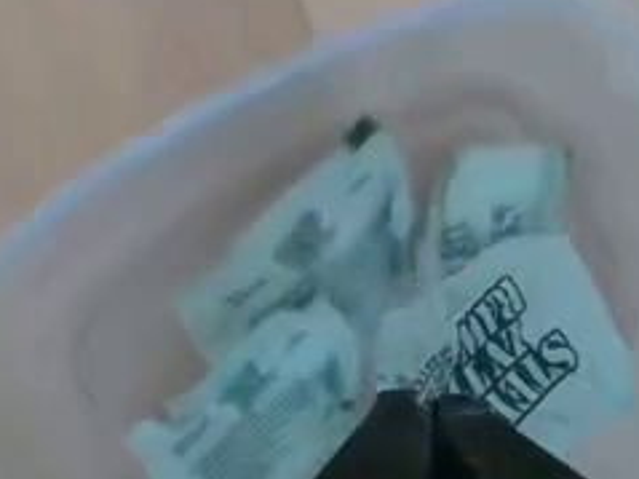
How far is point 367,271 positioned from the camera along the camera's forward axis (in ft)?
0.56

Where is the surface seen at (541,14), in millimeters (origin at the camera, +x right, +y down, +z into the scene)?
(43, -43, 169)

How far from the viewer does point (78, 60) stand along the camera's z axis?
0.594 ft

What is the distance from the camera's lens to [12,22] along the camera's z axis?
7.16 inches

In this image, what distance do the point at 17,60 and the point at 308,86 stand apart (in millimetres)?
61

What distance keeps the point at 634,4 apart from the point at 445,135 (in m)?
0.04

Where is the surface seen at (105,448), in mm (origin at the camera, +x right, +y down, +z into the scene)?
(-48, 47, 192)

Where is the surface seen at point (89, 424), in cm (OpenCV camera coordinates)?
(-5.1, 4.1, 19.2)

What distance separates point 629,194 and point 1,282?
0.438 feet

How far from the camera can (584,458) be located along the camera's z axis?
178mm

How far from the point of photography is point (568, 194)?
0.565 ft

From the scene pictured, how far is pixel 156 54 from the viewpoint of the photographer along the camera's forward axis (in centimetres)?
17.9

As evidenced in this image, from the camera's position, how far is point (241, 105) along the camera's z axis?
0.18 meters

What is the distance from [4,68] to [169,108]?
1.42 inches

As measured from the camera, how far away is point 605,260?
0.17 metres

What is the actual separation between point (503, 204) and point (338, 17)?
49mm

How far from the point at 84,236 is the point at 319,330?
0.06 meters

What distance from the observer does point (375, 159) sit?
0.17 meters
